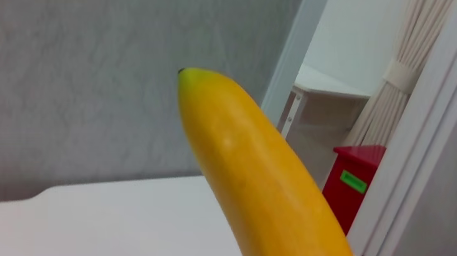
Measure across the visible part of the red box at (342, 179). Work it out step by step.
Actual span: about 11.8 cm
Edge pixels: (330, 174), (365, 190)
Span in pixels = sqrt((365 - 330)^2 + (190 - 174)^2) = 38 px
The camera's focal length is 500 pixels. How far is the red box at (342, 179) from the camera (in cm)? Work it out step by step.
Depth = focal length * actual span / span in pixels = 500 * 11.8 / 38 = 155.3 cm
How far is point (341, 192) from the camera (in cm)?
156.9
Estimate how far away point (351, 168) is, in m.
1.549
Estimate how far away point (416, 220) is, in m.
1.404
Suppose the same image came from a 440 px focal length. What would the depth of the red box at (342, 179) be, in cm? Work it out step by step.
Depth = focal length * actual span / span in pixels = 440 * 11.8 / 38 = 136.6 cm
